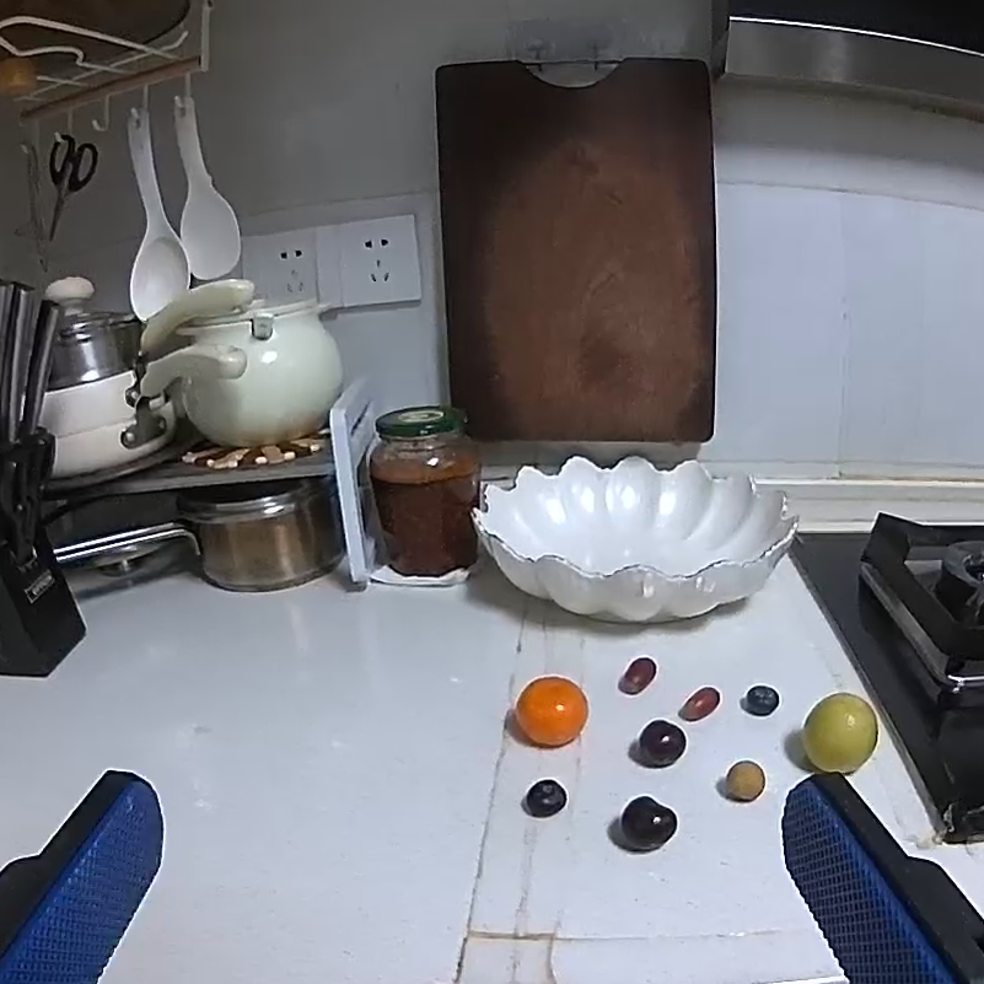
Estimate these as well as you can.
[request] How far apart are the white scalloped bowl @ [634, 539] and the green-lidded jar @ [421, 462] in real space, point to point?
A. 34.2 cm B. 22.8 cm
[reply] B
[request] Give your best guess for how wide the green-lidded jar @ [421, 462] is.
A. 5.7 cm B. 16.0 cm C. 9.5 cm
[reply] C
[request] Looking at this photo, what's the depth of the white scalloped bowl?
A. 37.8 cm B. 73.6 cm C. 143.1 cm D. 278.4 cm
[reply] B
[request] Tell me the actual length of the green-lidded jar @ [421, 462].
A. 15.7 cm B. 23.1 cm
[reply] A
